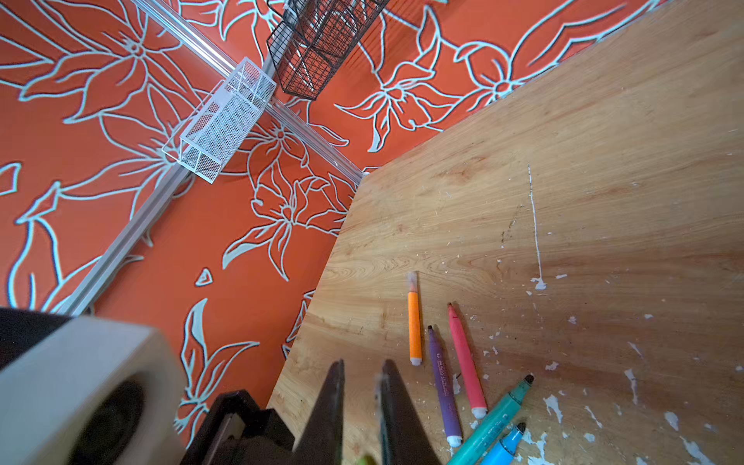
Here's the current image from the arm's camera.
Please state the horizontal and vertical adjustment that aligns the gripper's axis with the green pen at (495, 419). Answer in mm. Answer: right by 124 millimeters, down by 171 millimeters
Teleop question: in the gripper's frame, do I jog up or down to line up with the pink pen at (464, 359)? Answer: down
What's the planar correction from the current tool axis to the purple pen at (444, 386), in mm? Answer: right by 95 millimeters, down by 200 millimeters
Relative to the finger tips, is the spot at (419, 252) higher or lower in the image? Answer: higher
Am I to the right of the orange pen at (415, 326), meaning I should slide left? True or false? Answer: false
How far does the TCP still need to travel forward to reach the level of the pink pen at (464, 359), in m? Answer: 0.135 meters
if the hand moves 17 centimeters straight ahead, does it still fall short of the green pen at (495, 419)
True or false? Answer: false
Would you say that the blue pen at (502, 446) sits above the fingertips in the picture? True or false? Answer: false
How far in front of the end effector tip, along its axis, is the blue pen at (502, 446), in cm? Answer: 5.8 centimeters
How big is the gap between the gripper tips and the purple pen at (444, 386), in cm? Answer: 25.4 centimeters
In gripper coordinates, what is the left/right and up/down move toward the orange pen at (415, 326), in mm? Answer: right by 78 millimeters, down by 201 millimeters
